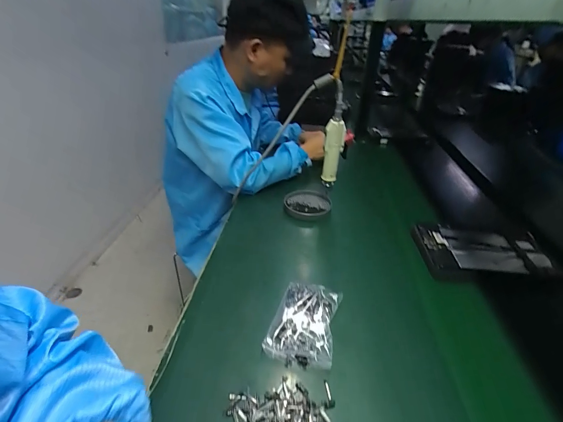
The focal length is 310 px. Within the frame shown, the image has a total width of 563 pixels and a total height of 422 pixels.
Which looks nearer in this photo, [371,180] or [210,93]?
[210,93]

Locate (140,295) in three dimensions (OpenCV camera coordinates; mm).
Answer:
(-724, 437, 1573)

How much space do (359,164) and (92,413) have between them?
1.141 metres

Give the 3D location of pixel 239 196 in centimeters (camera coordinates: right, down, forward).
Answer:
(-10.9, -3.8, 78.7)

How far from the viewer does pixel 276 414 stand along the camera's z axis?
35.8cm

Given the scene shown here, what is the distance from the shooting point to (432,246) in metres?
0.620

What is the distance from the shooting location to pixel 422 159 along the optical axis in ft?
4.152

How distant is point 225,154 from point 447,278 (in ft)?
1.862

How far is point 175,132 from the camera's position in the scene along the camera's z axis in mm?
825

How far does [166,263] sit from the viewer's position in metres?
1.634

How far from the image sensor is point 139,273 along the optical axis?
161.2 centimetres

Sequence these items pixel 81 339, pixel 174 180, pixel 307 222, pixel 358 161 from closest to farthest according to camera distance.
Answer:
1. pixel 81 339
2. pixel 307 222
3. pixel 174 180
4. pixel 358 161

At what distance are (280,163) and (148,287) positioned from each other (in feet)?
3.774

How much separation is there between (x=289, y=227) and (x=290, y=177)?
7.89 inches

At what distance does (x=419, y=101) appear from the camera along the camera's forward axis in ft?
7.897

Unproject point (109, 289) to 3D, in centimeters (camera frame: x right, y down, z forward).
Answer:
(-88.1, 40.4, 156.3)

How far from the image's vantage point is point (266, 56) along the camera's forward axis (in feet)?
2.521

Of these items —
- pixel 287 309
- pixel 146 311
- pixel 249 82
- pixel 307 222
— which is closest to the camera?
pixel 287 309

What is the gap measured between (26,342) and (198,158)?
1.950ft

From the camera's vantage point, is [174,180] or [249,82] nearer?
[249,82]

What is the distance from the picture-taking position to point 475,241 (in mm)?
659

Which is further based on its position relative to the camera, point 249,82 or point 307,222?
point 249,82

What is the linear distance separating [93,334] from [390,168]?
1181mm
